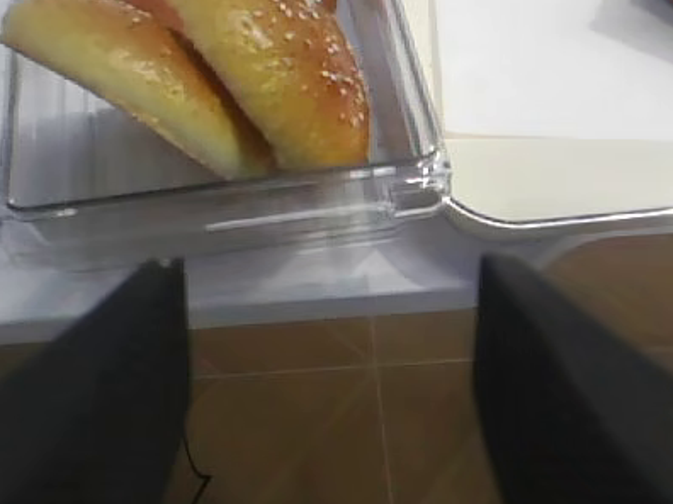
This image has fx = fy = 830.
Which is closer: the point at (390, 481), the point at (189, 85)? point at (189, 85)
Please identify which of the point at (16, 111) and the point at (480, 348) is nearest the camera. point at (480, 348)
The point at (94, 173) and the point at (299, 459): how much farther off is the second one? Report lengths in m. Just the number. 0.697
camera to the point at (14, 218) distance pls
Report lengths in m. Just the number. 0.240
